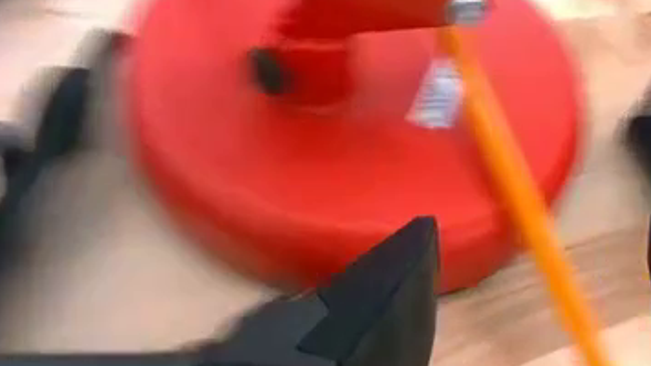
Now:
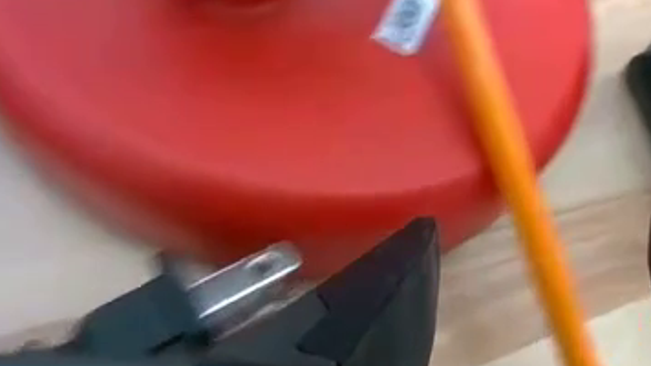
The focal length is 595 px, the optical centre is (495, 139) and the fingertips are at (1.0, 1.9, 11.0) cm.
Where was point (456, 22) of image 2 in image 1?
[471, 101]
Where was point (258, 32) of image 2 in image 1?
[333, 122]
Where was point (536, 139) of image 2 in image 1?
[543, 184]
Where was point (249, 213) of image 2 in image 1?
[328, 249]
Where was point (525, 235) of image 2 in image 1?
[540, 260]
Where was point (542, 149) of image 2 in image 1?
[548, 190]
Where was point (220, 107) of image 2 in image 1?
[308, 176]
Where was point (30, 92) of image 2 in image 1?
[185, 176]
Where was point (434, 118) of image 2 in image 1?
[461, 173]
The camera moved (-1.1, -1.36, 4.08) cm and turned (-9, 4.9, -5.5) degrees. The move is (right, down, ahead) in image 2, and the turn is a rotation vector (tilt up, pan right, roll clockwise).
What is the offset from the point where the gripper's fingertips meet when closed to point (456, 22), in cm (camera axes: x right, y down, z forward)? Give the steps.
Same point in image 1: (471, 101)
Lens distortion: small
Corrected for the turn = (471, 101) rotated by (9, -4.9, 5.5) degrees = (427, 0)
Disparity in x = 427 - 456 = -29 px
Pixels from centre = 427 - 495 = -68 px
Depth = (focal length · move right - pixels from centre · move ahead) / disparity = (595 · (-1.1) - (-68) · 4.08) / (-29) = (-654.5 - (-277.44)) / (-29) = -377.06 / (-29) = 13.0 cm
Right of the camera = (x - centre x) · depth / focal length = (456 - 495) · 13.0 / 595 = -0.9 cm
Down from the camera = (y - centre y) · depth / focal length = (22 - 139) · 13.0 / 595 = -2.6 cm
From the fingertips = (right, down, depth) - fingertips = (-0.9, -2.6, 13.0) - (1.0, 1.9, 11.0) = (-1.9, -4.5, 2.0) cm
Between the fingers? no
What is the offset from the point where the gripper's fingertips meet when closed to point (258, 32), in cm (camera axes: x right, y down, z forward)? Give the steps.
Same point in image 1: (333, 122)
Lens distortion: small
Corrected for the turn = (333, 122) rotated by (9, -4.9, 5.5) degrees = (280, 7)
Disparity in y = 7 - 32 = -25 px
Pixels from centre = 7 - 139 = -132 px
Depth = (focal length · move down - pixels from centre · move ahead) / disparity = (595 · (-1.36) - (-132) · 4.08) / (-25) = (-809.2 - (-538.56)) / (-25) = -270.64 / (-25) = 10.8 cm
Right of the camera = (x - centre x) · depth / focal length = (258 - 495) · 10.8 / 595 = -4.3 cm
Down from the camera = (y - centre y) · depth / focal length = (32 - 139) · 10.8 / 595 = -1.9 cm
From the fingertips = (right, down, depth) - fingertips = (-4.3, -1.9, 10.8) - (1.0, 1.9, 11.0) = (-5.3, -3.8, -0.2) cm
Between the fingers? no
